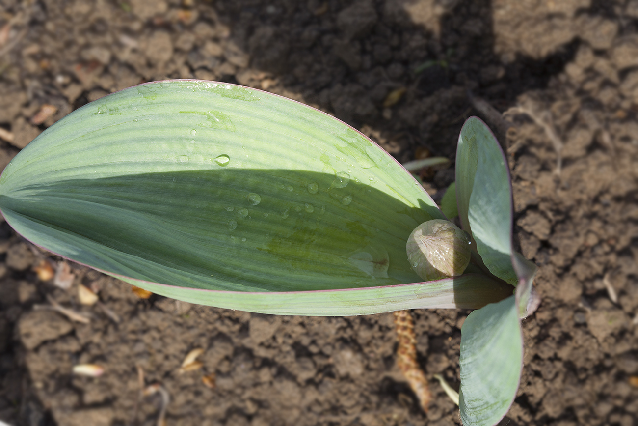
How far is the seed capsule at (438, 249) from where the picture was taken? Use mm. Format: JSON
=> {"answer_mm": 201}
Checking: how far is pixel (258, 127) from my camera right now? Use mm. Format: JSON
=> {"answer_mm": 215}
Estimate how far from the lens the large green leaf at (485, 197) is. Use mm. Format: JSON
=> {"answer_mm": 178}
Find the depth of pixel (248, 190). Use mm. Format: JSON
=> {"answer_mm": 218}
